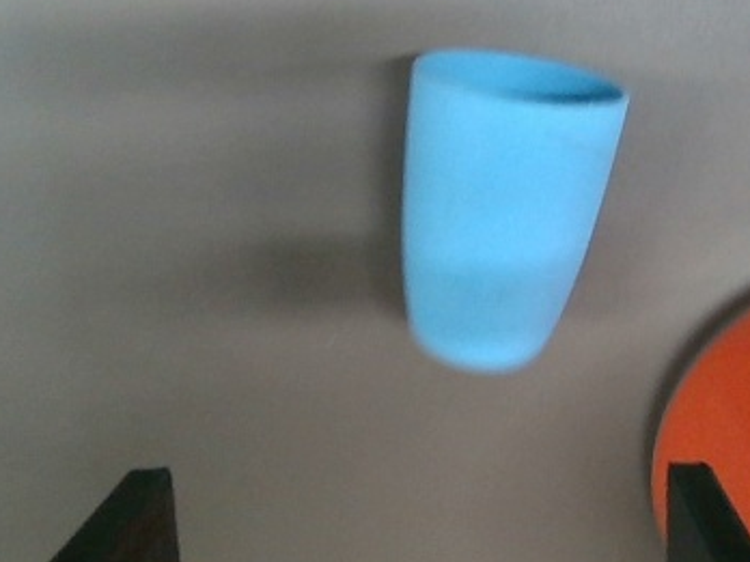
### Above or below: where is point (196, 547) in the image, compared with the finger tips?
below

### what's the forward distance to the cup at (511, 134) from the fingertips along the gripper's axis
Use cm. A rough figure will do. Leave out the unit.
12

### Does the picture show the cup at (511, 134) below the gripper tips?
no

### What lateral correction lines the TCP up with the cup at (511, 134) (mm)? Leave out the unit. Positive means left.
-23

